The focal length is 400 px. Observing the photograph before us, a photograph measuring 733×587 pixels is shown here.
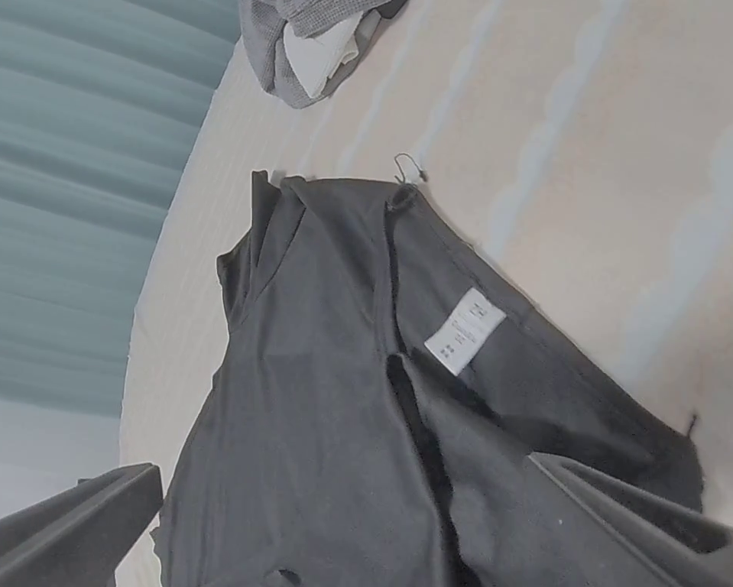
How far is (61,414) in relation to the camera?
206.4 cm

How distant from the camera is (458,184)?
192 mm

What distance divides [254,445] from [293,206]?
20.3 centimetres

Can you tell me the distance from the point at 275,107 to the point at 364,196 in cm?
30.9

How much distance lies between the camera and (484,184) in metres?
0.18

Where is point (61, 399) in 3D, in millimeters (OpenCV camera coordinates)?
(-1908, 701, 2044)

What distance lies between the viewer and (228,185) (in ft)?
1.90

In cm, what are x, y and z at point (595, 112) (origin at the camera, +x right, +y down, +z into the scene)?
(9.2, -6.9, 13.6)

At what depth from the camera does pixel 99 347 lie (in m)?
1.92

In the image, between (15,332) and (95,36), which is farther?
(15,332)

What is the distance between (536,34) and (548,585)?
0.23 metres

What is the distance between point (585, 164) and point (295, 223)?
0.24 meters

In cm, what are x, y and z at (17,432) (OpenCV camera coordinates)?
(-206.6, 87.8, 178.2)

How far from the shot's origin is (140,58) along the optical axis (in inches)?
45.94

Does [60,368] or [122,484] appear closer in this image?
[122,484]

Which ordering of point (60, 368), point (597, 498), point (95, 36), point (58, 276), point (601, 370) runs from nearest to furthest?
1. point (597, 498)
2. point (601, 370)
3. point (95, 36)
4. point (58, 276)
5. point (60, 368)

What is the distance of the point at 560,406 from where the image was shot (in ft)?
0.42

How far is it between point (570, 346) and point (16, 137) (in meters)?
1.83

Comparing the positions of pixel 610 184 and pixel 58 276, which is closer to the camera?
pixel 610 184

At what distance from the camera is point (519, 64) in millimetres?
170

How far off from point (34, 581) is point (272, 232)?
328 millimetres

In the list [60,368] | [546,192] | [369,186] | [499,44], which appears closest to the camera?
[546,192]

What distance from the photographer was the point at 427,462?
0.536 ft
